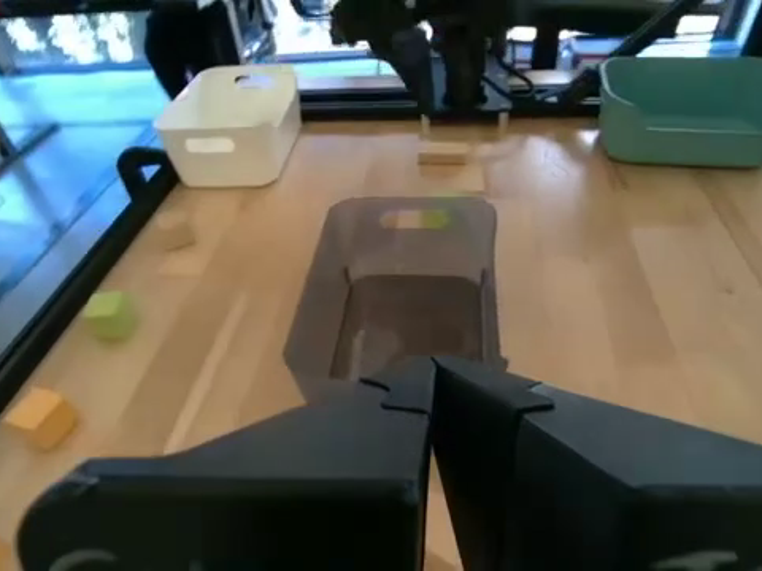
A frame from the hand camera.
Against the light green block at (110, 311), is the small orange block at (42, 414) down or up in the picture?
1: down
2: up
1
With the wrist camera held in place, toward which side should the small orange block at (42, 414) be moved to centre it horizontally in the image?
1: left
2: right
2
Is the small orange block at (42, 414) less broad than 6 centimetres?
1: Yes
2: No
1
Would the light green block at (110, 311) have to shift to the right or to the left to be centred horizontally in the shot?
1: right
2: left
1
